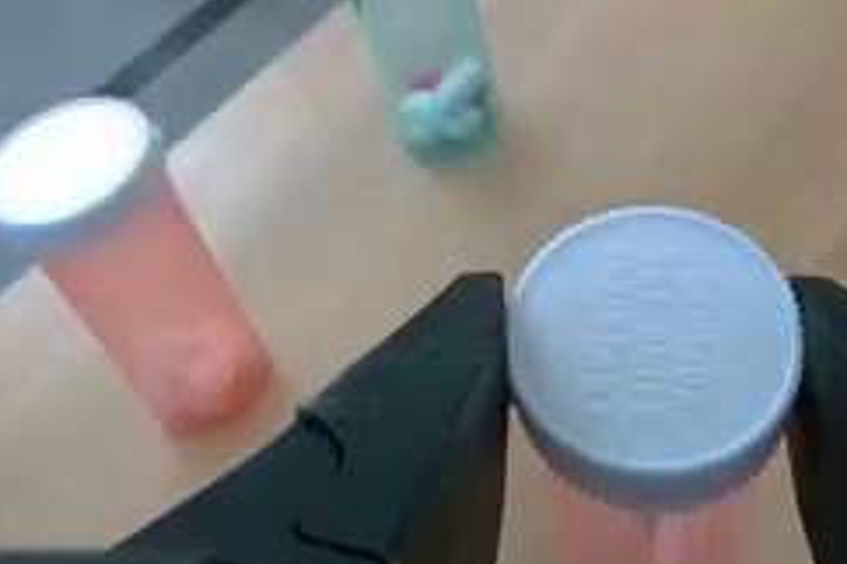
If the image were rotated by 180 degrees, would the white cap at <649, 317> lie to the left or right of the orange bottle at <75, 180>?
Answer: left
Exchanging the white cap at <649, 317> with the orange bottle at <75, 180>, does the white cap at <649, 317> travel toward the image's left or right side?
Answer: left
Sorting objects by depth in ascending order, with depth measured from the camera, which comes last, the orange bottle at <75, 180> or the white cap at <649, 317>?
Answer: the orange bottle
